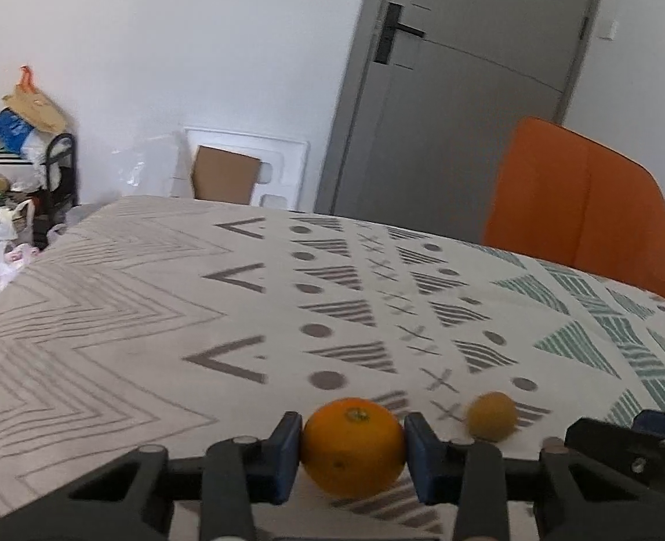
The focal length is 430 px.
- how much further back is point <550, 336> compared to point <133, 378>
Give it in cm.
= 11.4
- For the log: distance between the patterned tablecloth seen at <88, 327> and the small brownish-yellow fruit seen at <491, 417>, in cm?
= 22.4
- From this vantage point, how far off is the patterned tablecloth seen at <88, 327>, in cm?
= 21.6
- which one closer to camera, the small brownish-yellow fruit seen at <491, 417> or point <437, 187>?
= small brownish-yellow fruit seen at <491, 417>
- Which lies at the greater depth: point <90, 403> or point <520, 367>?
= point <520, 367>
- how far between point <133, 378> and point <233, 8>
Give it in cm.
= 150.3
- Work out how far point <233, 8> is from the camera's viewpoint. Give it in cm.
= 129.7
